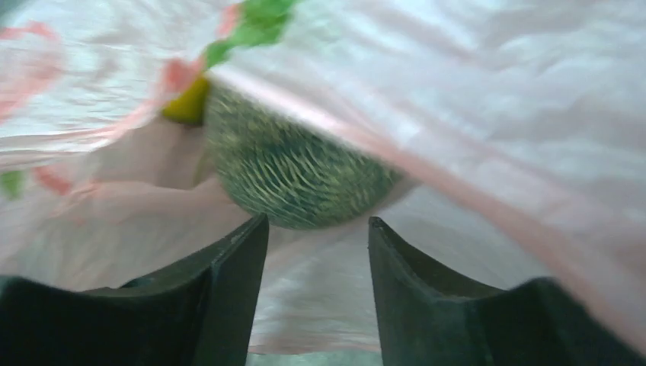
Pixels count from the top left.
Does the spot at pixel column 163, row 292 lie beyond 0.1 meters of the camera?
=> No
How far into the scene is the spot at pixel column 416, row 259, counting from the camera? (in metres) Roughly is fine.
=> 0.09
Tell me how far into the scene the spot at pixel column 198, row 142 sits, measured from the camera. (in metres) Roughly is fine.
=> 0.30
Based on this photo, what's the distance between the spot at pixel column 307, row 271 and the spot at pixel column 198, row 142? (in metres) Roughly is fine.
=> 0.16
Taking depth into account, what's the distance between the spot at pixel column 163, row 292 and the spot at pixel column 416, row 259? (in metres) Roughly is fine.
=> 0.06
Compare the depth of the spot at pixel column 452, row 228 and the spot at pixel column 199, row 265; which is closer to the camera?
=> spot at pixel column 199, row 265
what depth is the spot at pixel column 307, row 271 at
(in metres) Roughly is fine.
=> 0.24
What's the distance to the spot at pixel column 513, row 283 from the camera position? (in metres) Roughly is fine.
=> 0.21
